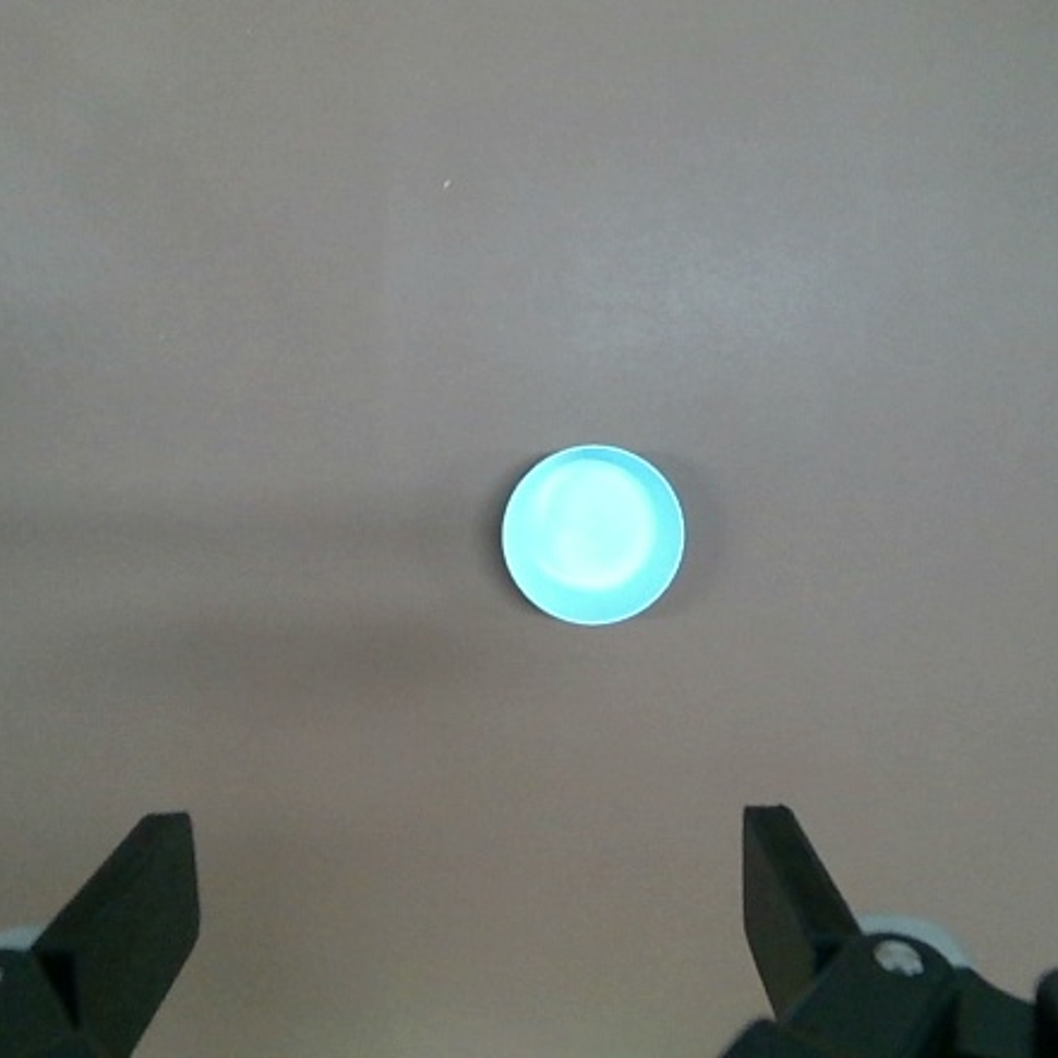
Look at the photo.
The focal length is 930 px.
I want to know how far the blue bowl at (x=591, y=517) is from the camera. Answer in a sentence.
The distance between the camera and the blue bowl at (x=591, y=517) comes out to 65.2 cm.
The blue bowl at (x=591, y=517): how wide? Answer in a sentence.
The width across the blue bowl at (x=591, y=517) works out to 12.2 cm.
